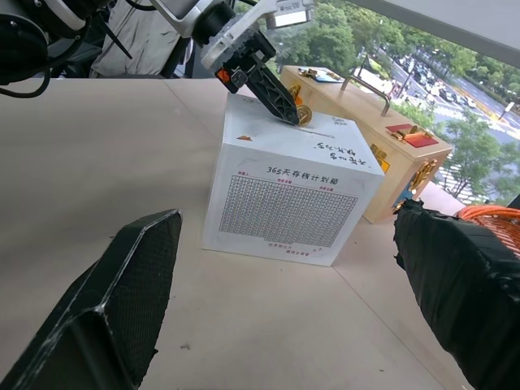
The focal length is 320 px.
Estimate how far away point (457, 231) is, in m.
0.074
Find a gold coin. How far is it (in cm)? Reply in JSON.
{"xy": [304, 111], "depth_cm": 35.9}
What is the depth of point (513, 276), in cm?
6.0
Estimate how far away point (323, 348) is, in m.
0.311
